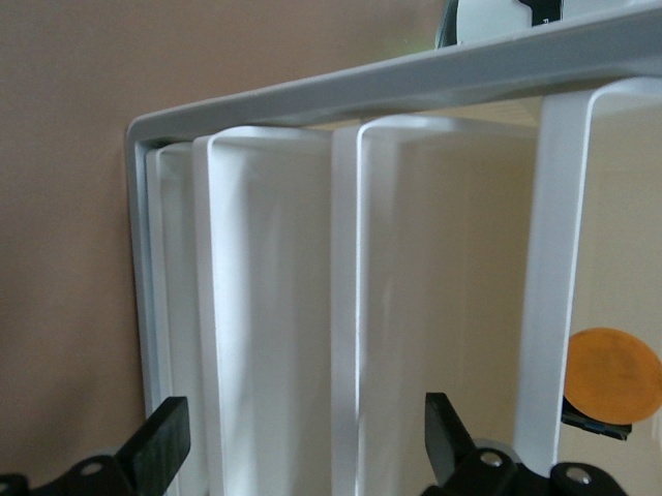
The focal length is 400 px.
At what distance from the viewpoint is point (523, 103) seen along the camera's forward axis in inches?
4.85

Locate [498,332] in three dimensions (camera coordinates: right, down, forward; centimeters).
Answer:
(8.0, 3.9, 19.4)

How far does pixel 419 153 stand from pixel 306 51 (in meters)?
0.233

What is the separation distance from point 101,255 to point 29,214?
41 millimetres

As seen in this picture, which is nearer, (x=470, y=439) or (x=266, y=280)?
(x=470, y=439)

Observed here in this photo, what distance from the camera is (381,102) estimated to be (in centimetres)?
13.8

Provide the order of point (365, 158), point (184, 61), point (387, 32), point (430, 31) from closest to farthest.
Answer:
1. point (365, 158)
2. point (184, 61)
3. point (387, 32)
4. point (430, 31)

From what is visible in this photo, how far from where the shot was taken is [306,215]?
7.80 inches

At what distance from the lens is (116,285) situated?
0.767 feet

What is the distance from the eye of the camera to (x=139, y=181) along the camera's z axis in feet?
0.746

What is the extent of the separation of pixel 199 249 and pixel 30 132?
0.345 ft

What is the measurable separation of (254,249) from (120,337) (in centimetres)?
11.3

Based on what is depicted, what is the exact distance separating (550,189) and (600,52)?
34 millimetres

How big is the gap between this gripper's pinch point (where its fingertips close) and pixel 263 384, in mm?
51

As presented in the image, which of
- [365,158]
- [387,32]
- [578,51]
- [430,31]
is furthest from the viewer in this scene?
[430,31]

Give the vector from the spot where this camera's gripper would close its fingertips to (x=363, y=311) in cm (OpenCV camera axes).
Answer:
(2.2, -3.9, -0.9)

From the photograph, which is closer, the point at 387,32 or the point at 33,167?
the point at 33,167

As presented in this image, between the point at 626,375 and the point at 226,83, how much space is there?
0.286 metres

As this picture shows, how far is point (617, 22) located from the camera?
9.5 centimetres

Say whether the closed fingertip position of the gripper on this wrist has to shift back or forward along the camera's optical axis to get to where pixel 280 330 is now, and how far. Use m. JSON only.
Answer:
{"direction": "forward", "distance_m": 0.044}

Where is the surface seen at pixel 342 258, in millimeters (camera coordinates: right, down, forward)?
(3, 2, 145)

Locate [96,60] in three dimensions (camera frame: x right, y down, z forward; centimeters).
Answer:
(-12.8, -10.3, 21.3)

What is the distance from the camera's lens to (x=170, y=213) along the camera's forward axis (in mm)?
226

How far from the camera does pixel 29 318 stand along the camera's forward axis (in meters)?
0.200

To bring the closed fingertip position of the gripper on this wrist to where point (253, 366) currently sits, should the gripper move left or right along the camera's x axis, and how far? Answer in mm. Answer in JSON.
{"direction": "left", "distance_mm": 30}

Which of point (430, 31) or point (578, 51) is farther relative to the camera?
point (430, 31)

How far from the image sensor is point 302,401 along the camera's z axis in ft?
0.716
